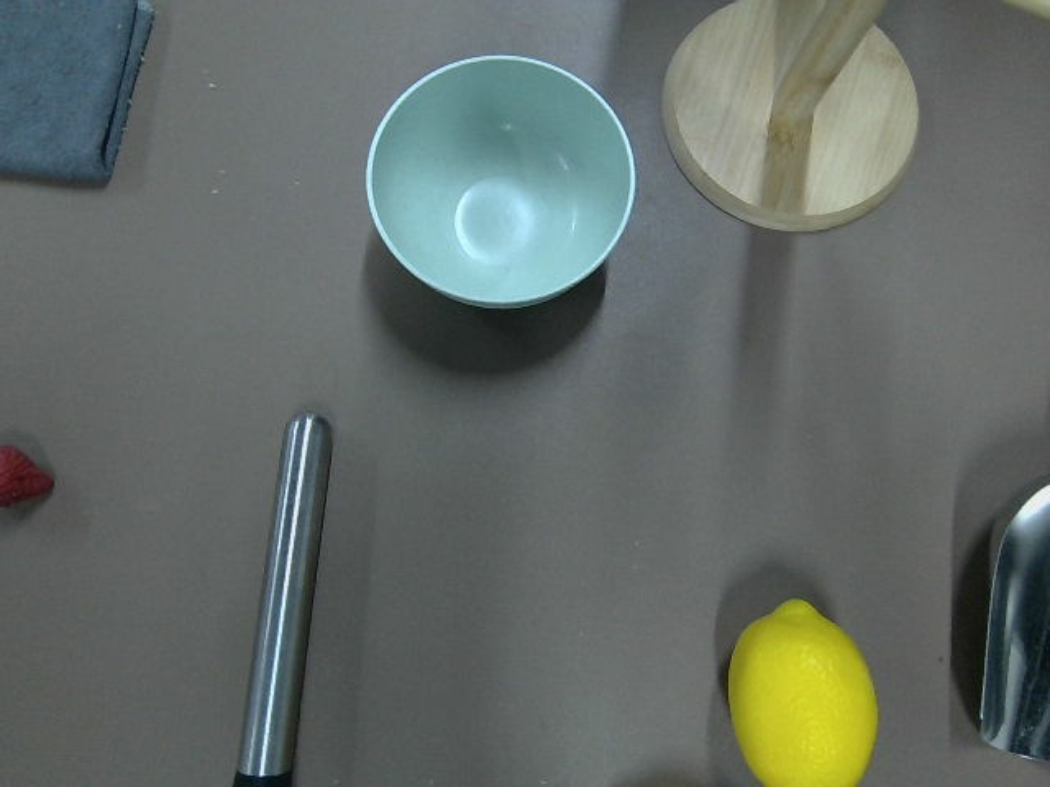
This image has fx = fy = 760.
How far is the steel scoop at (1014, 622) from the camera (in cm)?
38.2
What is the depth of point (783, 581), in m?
0.396
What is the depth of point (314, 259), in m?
0.427
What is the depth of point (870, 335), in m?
0.424
